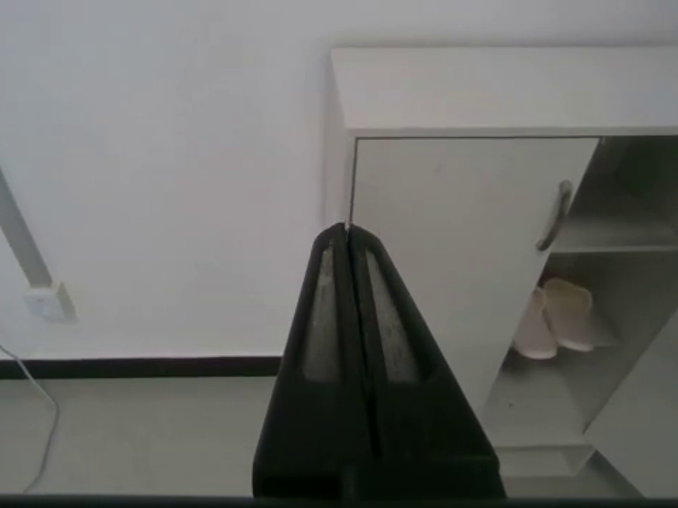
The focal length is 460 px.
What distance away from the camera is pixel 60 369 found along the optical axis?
119.1cm

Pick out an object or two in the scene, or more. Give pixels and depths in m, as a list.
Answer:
- cabinet (496, 92): 0.591 m
- closed door (459, 268): 0.639 m

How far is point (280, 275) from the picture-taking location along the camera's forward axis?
1048 mm

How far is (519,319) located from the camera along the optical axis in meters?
0.72

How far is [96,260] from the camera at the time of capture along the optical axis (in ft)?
3.21

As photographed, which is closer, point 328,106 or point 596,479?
point 328,106

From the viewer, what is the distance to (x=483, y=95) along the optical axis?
1.903 feet

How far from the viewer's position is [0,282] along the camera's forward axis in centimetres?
100.1

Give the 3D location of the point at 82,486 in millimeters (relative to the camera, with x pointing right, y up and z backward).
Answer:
(-559, -506, -964)

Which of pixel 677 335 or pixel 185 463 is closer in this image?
pixel 677 335

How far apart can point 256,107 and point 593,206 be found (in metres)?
0.62

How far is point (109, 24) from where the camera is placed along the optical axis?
0.70 meters

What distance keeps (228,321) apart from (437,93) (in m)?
0.77

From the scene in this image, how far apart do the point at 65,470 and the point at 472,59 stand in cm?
121.1

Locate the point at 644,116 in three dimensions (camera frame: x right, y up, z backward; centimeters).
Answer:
(34.1, 15.4, -54.3)

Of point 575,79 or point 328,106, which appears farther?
point 328,106

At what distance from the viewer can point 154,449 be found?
43.14 inches

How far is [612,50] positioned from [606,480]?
945mm
